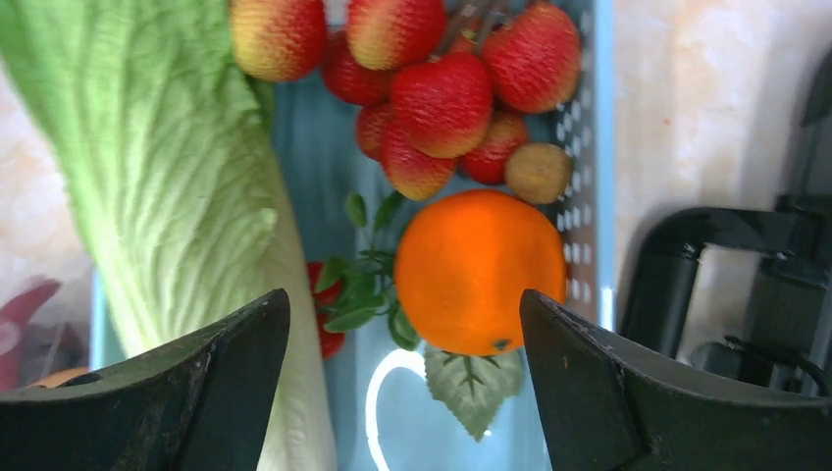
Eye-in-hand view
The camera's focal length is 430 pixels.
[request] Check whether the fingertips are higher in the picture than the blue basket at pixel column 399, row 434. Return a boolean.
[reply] true
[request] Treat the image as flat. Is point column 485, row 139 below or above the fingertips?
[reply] above
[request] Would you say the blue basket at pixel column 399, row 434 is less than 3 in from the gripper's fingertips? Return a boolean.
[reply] false
